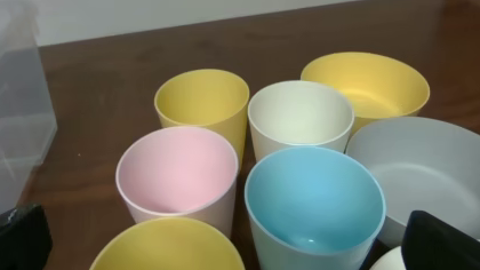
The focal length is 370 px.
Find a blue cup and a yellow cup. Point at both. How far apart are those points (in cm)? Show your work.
Blue cup: pixel (313, 196), depth ≈ 25.2 cm
Yellow cup: pixel (169, 265), depth ≈ 21.1 cm
Offset across the image ≈ 9.7 cm
Depth offset = 25.2 − 21.1 = 4.1 cm
Total distance = √(offset across the image² + depth offset²) = √(9.7² + 4.1²) = 10.5 cm
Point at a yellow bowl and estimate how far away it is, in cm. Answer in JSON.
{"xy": [202, 98], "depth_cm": 33.4}
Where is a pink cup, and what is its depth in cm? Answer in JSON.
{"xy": [180, 165], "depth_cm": 27.5}
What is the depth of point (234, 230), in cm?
28.7
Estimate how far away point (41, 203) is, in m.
0.32
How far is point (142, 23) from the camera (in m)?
0.60
